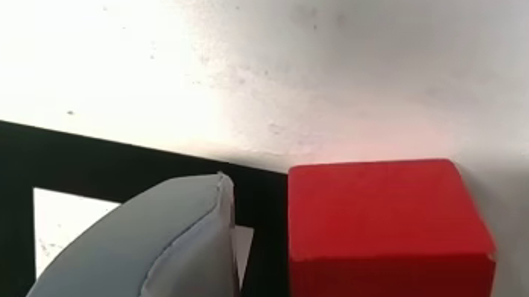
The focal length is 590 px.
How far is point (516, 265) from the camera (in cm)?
16.0
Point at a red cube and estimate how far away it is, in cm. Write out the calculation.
Location: (388, 273)
Edge pixels: (290, 276), (493, 276)
Apparent size = 493 − 290 = 203 px
True size ≈ 3.7 cm
Depth = focal length × true size ÷ apparent size = 590 × 3.7 ÷ 203 = 10.8 cm
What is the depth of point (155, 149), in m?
0.151
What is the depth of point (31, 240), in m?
0.172
